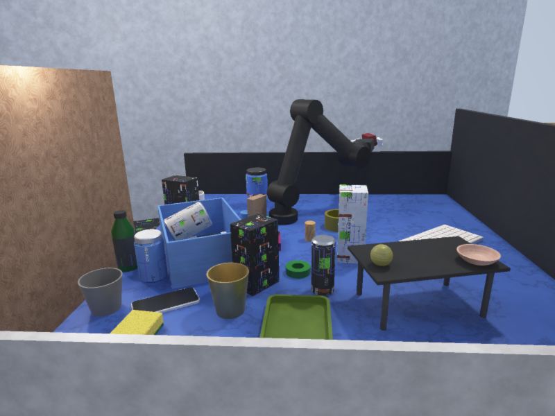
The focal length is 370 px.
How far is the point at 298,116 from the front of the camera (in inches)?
49.53

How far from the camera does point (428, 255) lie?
78.0 centimetres

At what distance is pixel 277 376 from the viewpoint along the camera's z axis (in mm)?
553

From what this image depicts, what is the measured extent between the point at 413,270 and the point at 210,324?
41.7cm

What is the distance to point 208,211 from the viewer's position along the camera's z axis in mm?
1183

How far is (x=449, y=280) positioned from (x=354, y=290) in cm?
22.6

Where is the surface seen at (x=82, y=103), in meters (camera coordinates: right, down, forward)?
(-0.698, -0.373, 1.336)

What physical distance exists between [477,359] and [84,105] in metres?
1.41

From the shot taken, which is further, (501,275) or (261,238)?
(501,275)

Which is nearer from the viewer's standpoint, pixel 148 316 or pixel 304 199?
pixel 148 316

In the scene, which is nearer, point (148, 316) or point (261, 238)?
point (148, 316)

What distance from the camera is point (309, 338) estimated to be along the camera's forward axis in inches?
28.03

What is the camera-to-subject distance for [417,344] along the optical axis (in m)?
0.54

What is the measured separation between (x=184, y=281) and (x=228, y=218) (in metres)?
0.28

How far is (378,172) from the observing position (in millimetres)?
1575

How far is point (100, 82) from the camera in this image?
57.25 inches

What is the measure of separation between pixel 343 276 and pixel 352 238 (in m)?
0.10

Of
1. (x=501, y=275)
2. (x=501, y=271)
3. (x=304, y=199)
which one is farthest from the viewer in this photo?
(x=304, y=199)

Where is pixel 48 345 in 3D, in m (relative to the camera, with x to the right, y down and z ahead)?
(-0.345, 0.207, 0.563)

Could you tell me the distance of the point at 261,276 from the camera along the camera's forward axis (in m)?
0.87

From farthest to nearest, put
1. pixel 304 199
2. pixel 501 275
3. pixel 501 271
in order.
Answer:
pixel 304 199, pixel 501 275, pixel 501 271

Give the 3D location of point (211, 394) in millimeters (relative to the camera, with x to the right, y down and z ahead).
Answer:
(-100, 285, 572)

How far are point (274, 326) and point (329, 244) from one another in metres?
0.21
